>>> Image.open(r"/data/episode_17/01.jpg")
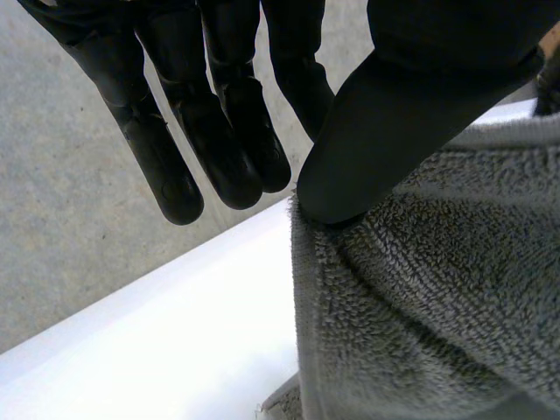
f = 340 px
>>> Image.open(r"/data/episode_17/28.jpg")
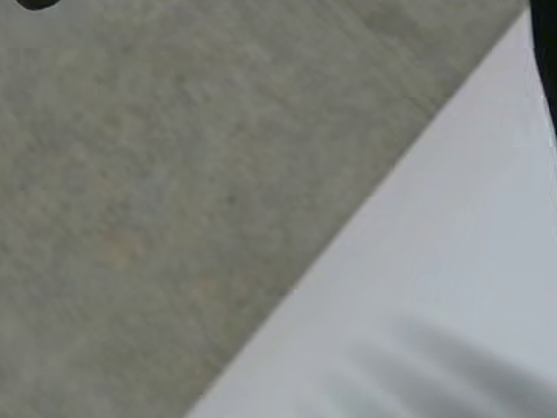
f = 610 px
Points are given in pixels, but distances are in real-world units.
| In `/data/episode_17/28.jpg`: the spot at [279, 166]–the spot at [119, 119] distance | 15.2 cm |
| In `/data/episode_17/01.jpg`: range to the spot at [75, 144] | 59.6 cm |
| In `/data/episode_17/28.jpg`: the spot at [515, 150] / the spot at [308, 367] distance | 22.5 cm |
